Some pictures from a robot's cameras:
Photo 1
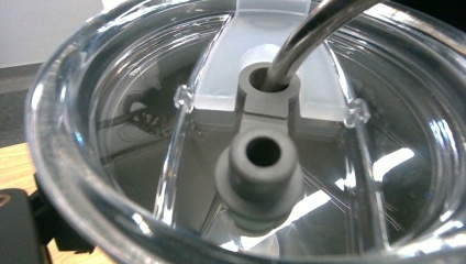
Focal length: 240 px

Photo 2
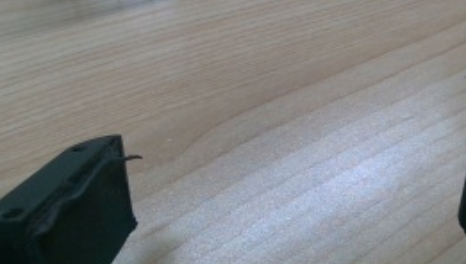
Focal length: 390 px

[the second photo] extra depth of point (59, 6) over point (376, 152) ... 3.9 centimetres
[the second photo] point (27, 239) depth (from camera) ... 6.5 centimetres
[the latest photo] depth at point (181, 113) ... 14.6 centimetres
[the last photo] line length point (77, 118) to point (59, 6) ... 5.9 centimetres
